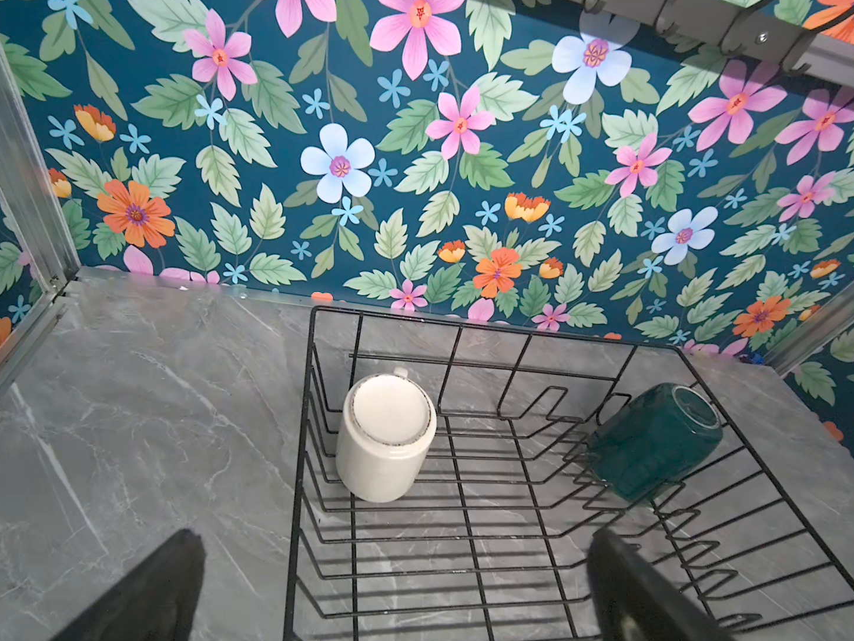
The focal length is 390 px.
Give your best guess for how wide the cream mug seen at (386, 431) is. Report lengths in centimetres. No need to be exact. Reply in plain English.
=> About 8 cm.
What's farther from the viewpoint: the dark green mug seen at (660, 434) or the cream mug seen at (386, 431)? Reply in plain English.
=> The dark green mug, by depth.
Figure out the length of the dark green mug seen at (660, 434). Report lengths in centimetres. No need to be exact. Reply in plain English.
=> Somewhere around 13 cm.
